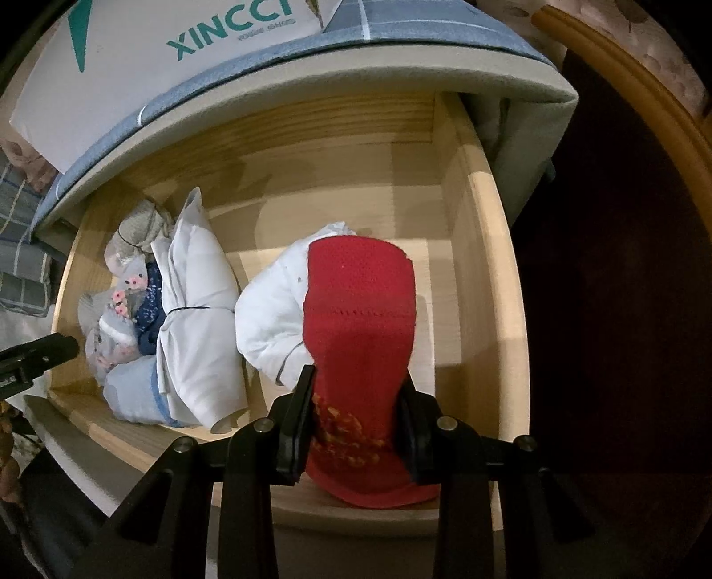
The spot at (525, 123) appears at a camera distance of 9.3 centimetres.
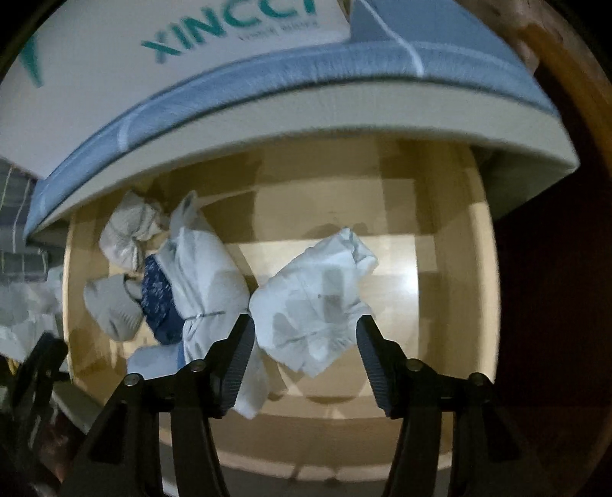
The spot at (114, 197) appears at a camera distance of 23.7 centimetres.
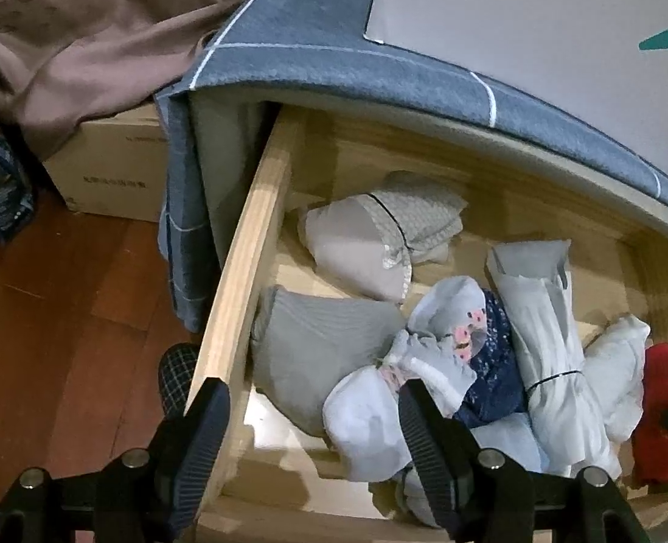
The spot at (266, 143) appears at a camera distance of 22.0 centimetres.
